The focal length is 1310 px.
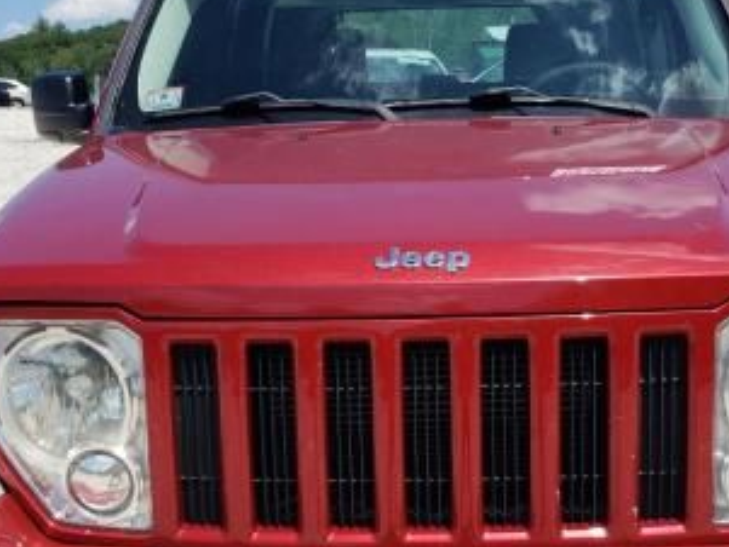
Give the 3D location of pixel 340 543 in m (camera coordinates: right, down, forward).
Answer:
(-0.04, 0.43, 2.08)

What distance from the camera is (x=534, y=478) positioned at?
2.05 m

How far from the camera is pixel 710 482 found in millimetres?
2064

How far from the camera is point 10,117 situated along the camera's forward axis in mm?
38237

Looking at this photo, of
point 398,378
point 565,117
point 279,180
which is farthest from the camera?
point 565,117

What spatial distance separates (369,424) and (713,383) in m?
0.54

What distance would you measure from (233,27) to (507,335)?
1906 mm

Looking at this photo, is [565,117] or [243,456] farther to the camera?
[565,117]

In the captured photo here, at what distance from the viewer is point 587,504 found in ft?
6.86

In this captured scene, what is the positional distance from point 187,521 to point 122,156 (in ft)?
3.50

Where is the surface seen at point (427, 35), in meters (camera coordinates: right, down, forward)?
(0.17, -0.64, 3.58)

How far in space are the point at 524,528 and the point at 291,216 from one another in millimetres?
655

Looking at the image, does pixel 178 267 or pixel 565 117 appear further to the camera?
pixel 565 117

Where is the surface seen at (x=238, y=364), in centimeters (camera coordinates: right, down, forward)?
(-20, 14, 206)

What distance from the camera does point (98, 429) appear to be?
7.10 ft

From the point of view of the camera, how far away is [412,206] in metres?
2.25

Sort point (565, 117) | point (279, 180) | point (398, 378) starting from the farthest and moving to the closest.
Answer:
point (565, 117) → point (279, 180) → point (398, 378)

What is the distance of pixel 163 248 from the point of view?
2.17 m

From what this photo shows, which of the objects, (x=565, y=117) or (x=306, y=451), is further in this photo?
(x=565, y=117)

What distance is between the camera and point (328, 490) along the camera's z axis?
2087 millimetres

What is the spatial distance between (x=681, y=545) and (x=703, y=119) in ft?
4.56

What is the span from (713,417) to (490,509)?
1.25 feet

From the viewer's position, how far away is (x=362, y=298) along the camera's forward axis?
2.02 m
